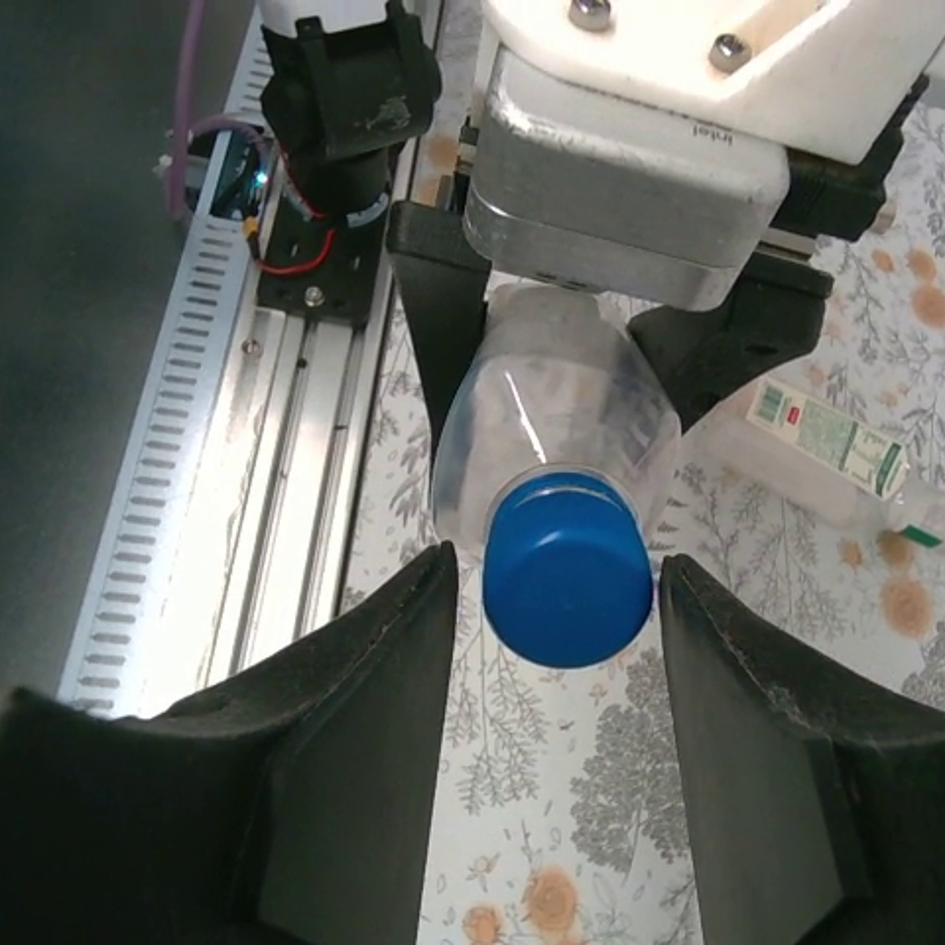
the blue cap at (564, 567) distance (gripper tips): 1.7 centimeters.
